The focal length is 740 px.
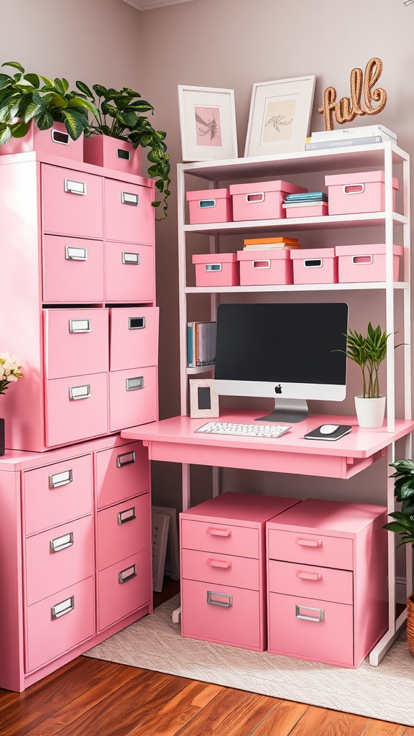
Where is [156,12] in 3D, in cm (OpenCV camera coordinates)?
(-25, -174, 363)

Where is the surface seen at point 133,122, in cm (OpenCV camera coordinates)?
(-29, -97, 294)

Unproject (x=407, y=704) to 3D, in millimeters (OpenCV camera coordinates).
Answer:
(634, 1063, 2344)

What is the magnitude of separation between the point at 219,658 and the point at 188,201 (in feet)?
6.37

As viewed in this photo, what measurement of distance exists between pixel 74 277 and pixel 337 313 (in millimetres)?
1030

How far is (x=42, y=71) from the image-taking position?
307 centimetres

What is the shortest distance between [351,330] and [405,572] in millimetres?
1065

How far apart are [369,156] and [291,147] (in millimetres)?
404

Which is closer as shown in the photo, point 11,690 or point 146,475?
point 11,690

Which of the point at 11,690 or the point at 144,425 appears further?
the point at 144,425

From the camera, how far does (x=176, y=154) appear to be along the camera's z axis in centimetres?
361

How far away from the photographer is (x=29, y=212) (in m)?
2.47

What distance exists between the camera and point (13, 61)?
2887mm

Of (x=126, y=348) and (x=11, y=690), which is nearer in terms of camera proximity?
(x=11, y=690)

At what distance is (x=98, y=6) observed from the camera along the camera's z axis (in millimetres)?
3418

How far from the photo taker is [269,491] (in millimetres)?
3459

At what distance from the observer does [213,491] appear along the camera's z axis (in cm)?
348

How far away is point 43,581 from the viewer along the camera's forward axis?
252 centimetres

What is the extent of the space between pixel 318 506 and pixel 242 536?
1.24 ft

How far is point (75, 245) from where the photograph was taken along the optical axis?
264 cm

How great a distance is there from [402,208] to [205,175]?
0.88 metres
